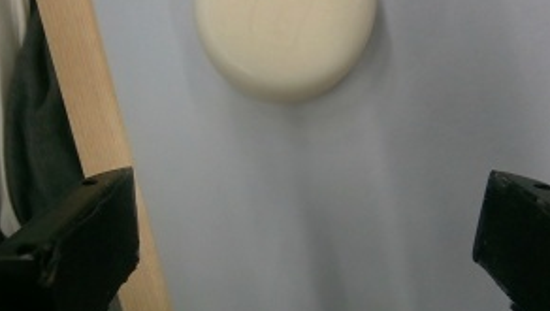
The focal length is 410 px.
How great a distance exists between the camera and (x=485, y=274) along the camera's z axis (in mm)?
180

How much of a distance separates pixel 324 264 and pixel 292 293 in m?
0.019

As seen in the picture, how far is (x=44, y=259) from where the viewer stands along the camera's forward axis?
0.051 meters

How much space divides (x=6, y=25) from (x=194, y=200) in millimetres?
142

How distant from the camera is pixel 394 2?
174 mm

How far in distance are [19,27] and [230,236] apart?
0.162 metres

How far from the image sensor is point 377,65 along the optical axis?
0.176 m

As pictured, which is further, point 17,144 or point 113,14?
point 17,144

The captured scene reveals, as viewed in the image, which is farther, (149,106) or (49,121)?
(49,121)

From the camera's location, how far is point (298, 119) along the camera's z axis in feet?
0.585

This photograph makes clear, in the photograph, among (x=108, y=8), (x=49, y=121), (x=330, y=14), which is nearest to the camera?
(x=330, y=14)

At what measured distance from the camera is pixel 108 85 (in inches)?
7.66

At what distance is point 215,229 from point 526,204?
5.17 inches

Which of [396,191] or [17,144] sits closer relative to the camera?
[396,191]

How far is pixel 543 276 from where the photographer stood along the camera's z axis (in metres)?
0.072

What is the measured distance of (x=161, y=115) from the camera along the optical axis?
180 millimetres

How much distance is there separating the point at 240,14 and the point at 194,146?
0.064 m

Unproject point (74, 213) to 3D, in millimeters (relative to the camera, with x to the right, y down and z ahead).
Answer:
(-31, 9, 62)

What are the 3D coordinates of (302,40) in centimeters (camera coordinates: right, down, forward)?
(0.9, -3.8, 13.9)

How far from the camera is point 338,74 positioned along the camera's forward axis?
0.471 ft

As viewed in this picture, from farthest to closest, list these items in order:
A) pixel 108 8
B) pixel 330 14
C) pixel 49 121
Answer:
pixel 49 121, pixel 108 8, pixel 330 14

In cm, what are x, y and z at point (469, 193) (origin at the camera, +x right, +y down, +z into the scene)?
(8.4, 1.6, 17.8)

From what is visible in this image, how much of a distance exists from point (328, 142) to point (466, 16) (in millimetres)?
77
